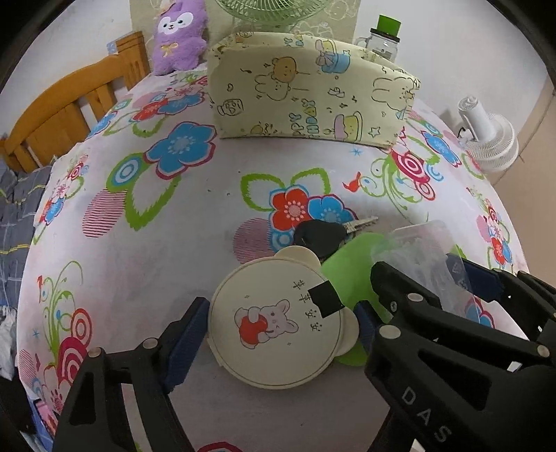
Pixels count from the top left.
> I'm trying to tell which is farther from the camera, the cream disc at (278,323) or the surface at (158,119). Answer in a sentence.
The surface at (158,119) is further.
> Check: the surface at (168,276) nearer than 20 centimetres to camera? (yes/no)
yes
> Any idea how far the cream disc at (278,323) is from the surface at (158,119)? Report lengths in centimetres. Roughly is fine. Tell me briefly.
Around 29 centimetres, point to point.
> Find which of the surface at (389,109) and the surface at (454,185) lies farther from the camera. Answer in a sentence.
The surface at (454,185) is the farther one.
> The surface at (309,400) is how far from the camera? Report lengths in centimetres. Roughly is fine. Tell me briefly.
Roughly 10 centimetres.
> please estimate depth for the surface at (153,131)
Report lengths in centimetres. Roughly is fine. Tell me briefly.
Somewhere near 21 centimetres.
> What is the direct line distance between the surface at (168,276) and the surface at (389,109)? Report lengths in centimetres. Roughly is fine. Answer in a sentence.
It comes to 24 centimetres.
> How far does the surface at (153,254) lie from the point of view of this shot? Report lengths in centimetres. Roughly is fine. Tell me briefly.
Close to 14 centimetres.
